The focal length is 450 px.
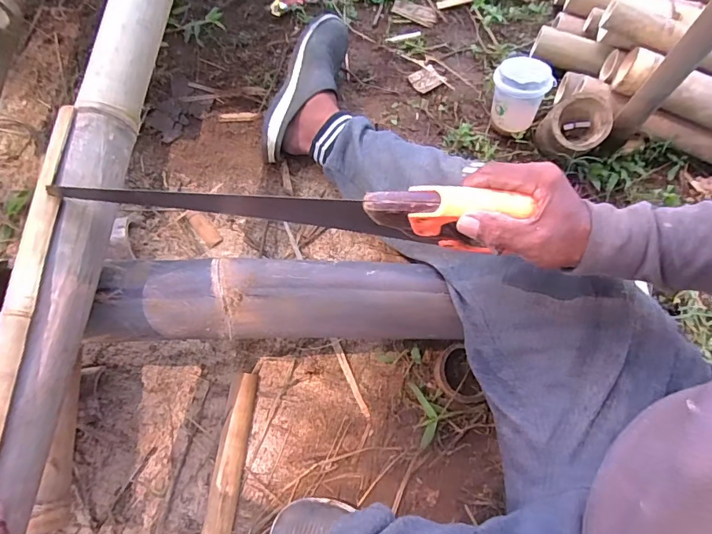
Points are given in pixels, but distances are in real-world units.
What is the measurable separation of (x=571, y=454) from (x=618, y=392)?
71mm

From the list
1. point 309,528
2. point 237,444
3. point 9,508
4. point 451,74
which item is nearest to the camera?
point 9,508

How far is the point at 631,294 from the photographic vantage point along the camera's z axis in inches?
17.32

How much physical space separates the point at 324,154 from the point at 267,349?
31.4 cm

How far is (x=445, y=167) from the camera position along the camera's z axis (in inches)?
22.31

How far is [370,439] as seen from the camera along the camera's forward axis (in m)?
0.604

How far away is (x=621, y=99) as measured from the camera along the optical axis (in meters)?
0.676

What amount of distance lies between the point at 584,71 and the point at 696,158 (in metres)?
0.229

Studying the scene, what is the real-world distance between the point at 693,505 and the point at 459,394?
1.353ft

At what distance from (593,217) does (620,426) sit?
0.183 metres

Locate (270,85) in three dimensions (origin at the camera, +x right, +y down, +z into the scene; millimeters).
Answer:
(-154, -328, 803)

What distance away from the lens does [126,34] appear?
0.497 meters

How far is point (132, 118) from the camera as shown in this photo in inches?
19.48

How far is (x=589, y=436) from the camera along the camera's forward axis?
1.282 ft

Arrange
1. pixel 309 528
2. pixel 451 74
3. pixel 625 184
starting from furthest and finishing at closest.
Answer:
pixel 451 74
pixel 625 184
pixel 309 528

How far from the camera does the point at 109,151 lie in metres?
0.468

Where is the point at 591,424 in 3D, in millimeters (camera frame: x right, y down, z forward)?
(208, 140, 394)

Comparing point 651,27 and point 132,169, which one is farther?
point 132,169

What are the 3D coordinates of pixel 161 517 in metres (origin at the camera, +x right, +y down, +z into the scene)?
(-0.248, 0.319, 0.568)

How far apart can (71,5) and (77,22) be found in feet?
0.159

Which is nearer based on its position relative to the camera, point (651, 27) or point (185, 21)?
point (651, 27)

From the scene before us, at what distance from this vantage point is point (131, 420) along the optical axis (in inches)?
24.14

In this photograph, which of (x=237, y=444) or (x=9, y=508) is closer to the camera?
(x=9, y=508)
